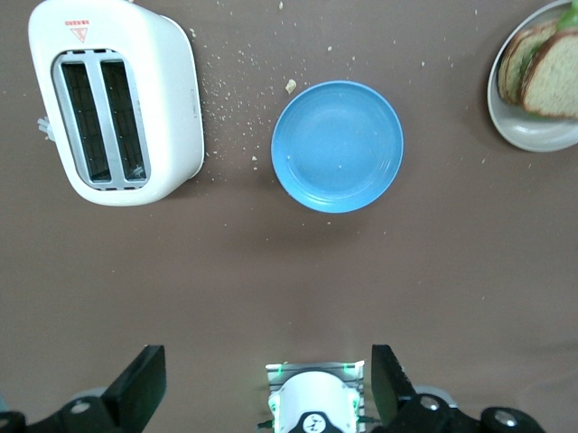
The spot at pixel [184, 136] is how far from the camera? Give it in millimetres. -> 448 mm
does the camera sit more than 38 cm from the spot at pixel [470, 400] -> yep
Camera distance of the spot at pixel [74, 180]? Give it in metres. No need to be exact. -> 0.40 m
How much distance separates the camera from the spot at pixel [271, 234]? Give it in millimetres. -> 602 mm
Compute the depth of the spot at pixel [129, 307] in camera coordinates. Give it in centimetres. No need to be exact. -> 66 cm
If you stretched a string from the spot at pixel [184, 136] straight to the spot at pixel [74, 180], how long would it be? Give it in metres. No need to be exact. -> 0.14 m
